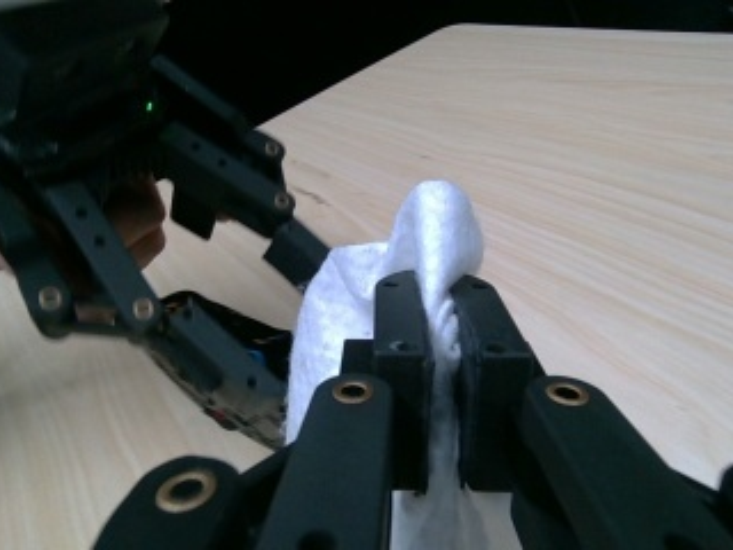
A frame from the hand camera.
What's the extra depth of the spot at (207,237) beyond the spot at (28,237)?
6.9 cm
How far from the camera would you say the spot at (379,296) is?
9.2 cm
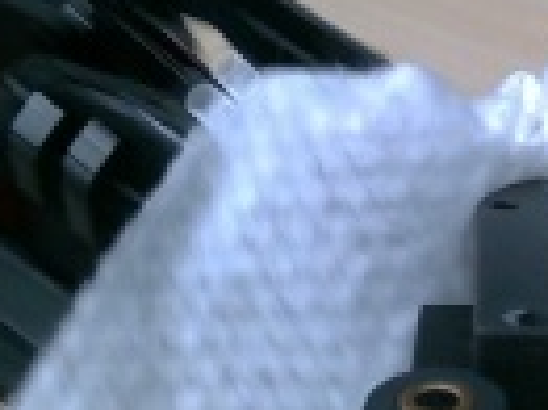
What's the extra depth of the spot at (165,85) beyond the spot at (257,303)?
5.7 cm
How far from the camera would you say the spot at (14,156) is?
15.1 cm
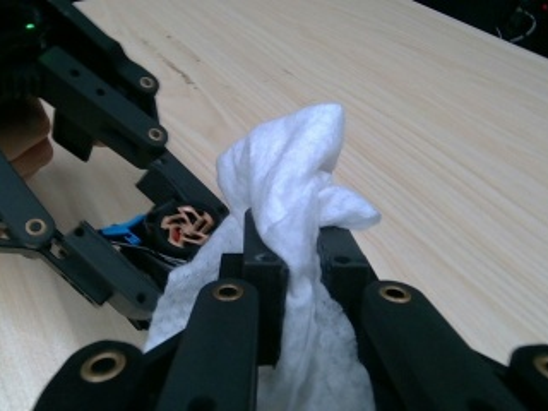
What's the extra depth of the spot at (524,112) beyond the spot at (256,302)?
25.5 cm
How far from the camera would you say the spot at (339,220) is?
9.2 cm
